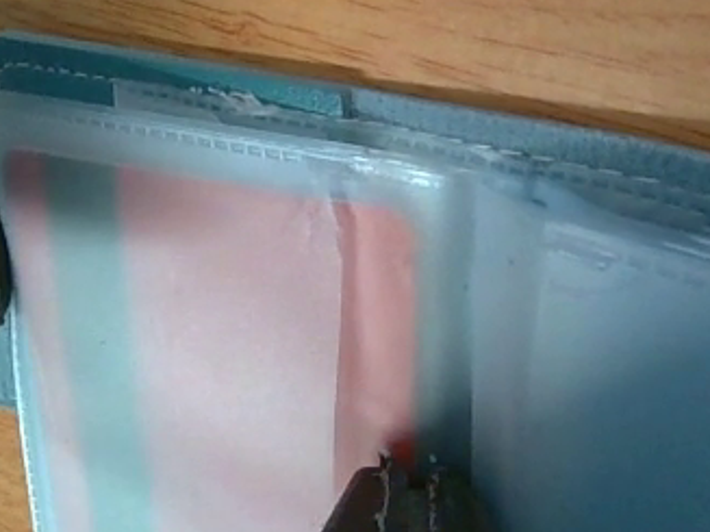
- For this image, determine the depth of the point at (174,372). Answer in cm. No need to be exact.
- The depth is 11 cm.
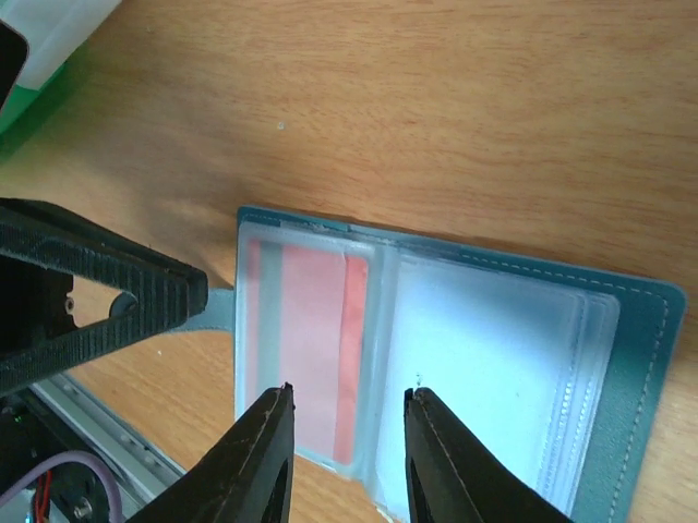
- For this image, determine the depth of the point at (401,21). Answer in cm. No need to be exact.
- The depth is 14 cm.
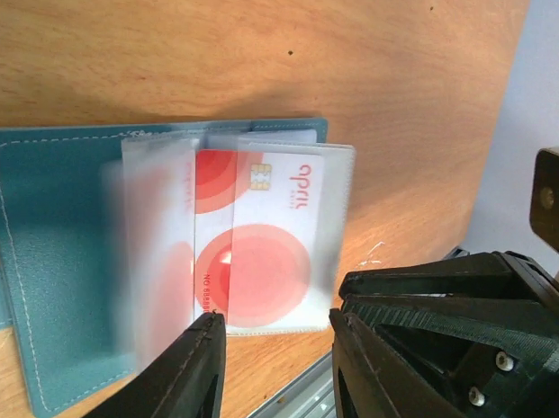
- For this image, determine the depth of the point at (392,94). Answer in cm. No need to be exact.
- The depth is 27 cm.
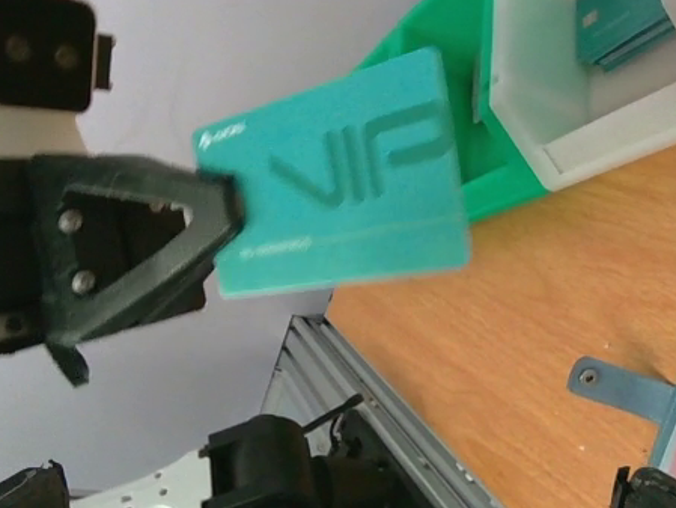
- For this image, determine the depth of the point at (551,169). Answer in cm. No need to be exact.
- The depth is 36 cm.
